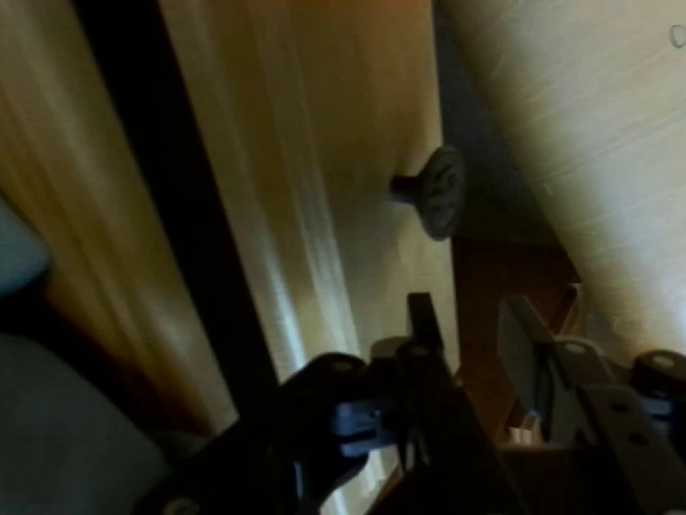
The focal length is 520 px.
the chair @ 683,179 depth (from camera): 353 mm
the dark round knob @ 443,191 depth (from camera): 169 mm
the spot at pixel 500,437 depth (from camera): 562 mm
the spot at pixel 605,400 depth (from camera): 97 mm
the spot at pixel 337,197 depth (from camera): 159 mm
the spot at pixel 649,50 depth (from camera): 329 mm
